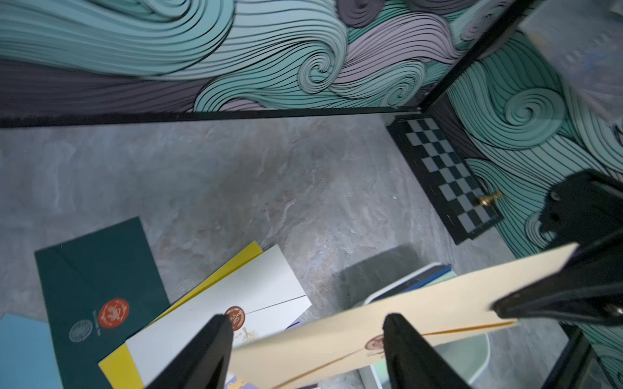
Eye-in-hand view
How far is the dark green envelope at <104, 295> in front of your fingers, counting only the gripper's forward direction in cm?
13.3 centimeters
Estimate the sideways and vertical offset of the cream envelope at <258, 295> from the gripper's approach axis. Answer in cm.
Left 7.5 centimeters, then down 18.8 centimeters
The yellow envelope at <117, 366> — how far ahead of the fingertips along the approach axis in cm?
8.1 centimeters
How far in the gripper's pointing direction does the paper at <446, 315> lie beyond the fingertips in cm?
4.2 centimeters
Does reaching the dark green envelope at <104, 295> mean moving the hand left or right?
Left
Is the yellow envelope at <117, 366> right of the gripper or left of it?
Left
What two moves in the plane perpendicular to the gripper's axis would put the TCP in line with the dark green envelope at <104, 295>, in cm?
Left 25.7 centimeters, then down 14.0 centimeters
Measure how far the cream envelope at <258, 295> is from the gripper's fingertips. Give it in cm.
26.7 centimeters
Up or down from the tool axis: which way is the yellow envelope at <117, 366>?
Down
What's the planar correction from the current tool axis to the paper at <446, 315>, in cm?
Right 10.0 centimeters, then down 5.4 centimeters
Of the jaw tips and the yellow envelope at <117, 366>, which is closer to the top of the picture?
The jaw tips
